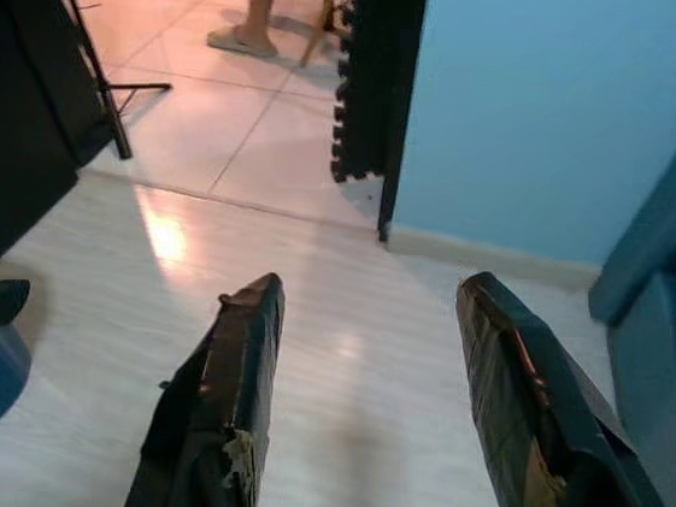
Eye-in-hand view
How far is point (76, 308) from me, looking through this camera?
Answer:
Point (76, 308) sits about 0.901 m away.
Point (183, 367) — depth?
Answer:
Maybe 0.072 m.
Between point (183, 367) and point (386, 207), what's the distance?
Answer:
Roughly 0.912 m.
